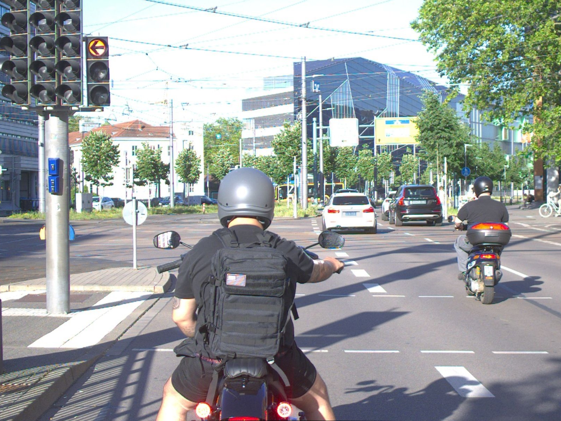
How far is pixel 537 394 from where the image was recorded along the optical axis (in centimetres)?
910

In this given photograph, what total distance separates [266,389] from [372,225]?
117ft

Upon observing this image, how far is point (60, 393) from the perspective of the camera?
334 inches

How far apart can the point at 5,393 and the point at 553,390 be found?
411 centimetres

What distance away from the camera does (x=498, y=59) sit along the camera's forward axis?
68.2 metres

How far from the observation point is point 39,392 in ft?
27.5

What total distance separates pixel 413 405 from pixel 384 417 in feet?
1.75

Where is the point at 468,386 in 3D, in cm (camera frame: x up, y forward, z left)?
(-137, 940, -147)

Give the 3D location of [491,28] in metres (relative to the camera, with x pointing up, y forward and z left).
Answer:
(9.36, 62.22, -10.91)

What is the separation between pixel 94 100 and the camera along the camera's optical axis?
13739 mm

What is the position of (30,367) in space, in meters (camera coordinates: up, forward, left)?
(-1.25, 9.68, 2.01)

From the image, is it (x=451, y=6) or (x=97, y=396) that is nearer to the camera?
(x=97, y=396)

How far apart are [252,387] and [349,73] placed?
38970mm

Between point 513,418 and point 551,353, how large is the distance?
3.26 m

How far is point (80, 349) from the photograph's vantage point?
1118cm

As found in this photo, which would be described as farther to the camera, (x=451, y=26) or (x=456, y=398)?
(x=451, y=26)

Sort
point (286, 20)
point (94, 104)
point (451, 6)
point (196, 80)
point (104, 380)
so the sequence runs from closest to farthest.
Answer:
point (104, 380) < point (94, 104) < point (286, 20) < point (196, 80) < point (451, 6)

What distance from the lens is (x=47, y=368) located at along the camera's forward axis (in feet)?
31.3

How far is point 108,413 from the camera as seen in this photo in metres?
8.20

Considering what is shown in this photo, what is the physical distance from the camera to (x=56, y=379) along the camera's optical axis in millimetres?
8878

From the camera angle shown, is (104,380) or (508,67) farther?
(508,67)

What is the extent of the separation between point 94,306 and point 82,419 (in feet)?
24.0

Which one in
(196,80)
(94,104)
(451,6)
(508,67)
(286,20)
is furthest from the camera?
(508,67)
